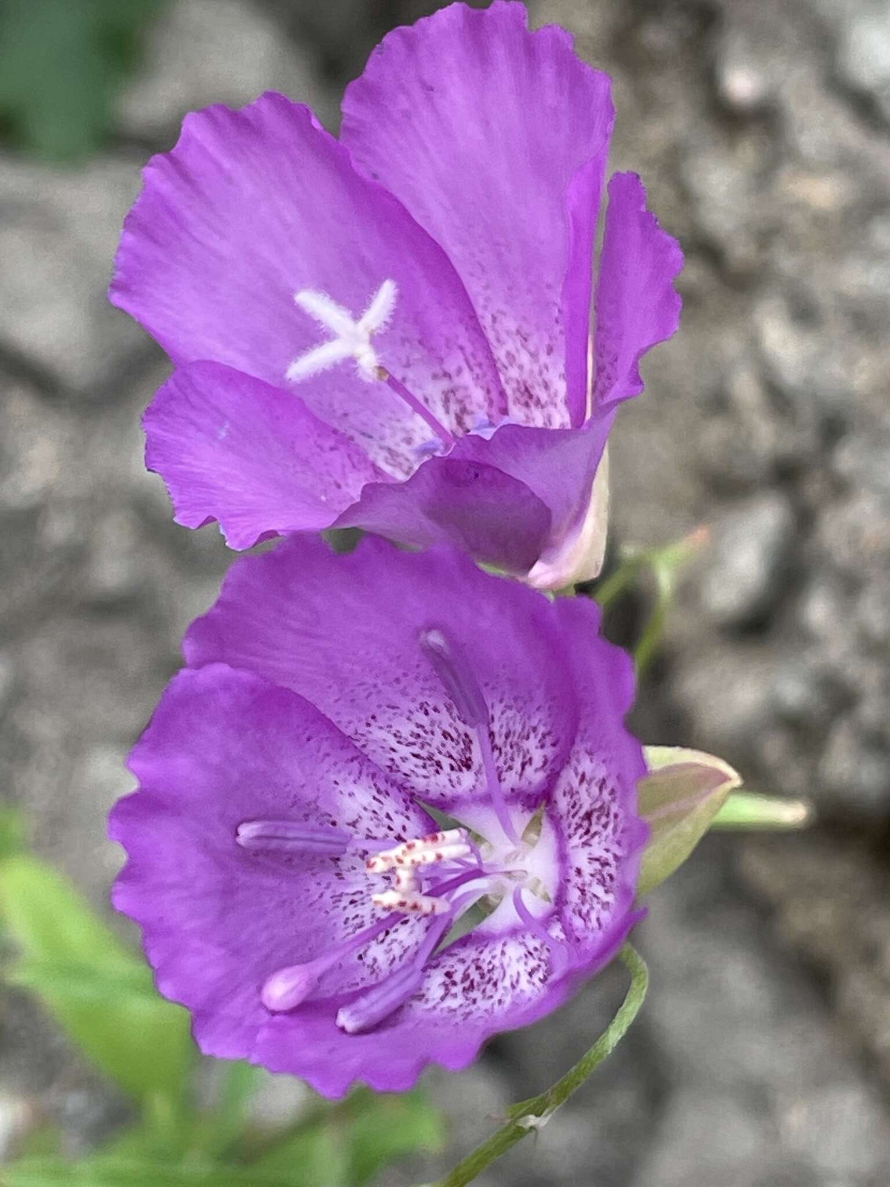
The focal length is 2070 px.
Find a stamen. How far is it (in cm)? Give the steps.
Location: (467, 711)
Edges: (437, 628), (517, 842)
Apparent size = √((517 − 437)² + (842 − 628)²) = 228 px
Physical size ≈ 1.5 cm
Distance from the camera = focal length × physical size / apparent size = 2070 × 1.5 / 228 = 13.6 cm
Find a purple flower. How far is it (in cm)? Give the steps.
Location: (381, 811)
Edges: (239, 1058), (514, 583)
Apparent size = √((514 − 239)² + (1058 − 583)²) = 549 px
Physical size ≈ 3.5 cm
Distance from the camera = focal length × physical size / apparent size = 2070 × 3.5 / 549 = 13.2 cm
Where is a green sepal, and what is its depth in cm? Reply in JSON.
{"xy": [679, 806], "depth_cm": 13.1}
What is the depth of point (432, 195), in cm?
14.0
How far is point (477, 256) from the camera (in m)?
0.142
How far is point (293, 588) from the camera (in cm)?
12.9
